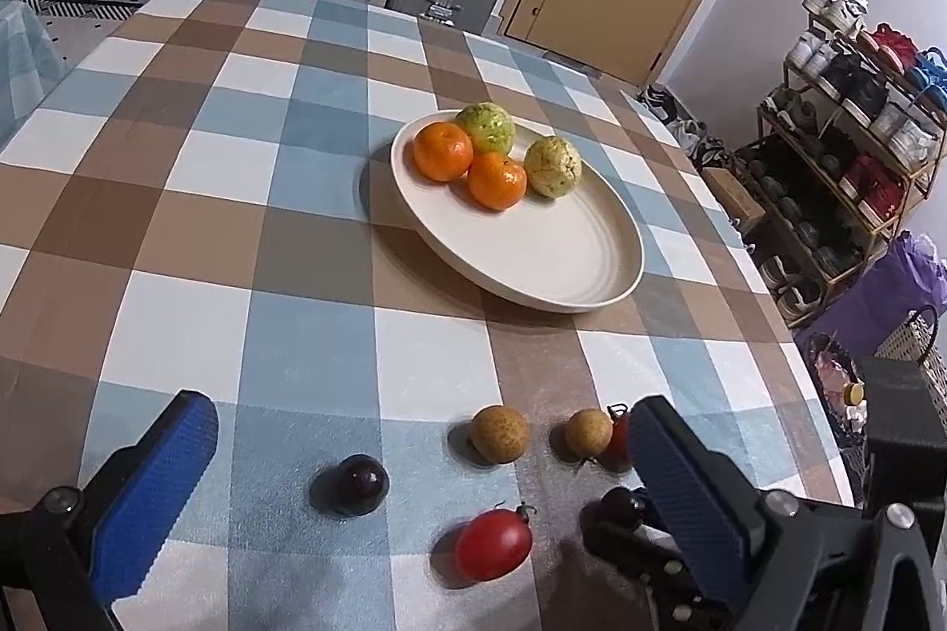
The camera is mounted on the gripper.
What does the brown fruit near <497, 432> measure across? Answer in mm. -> 32
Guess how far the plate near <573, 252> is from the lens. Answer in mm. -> 413
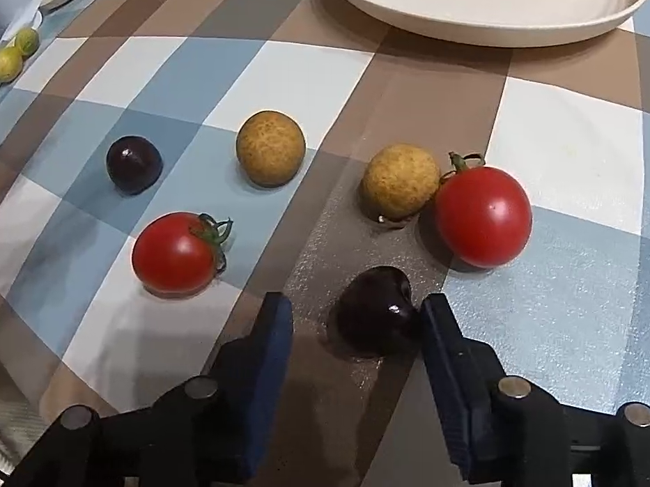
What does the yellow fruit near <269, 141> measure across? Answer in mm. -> 30
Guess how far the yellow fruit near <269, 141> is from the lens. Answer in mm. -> 165
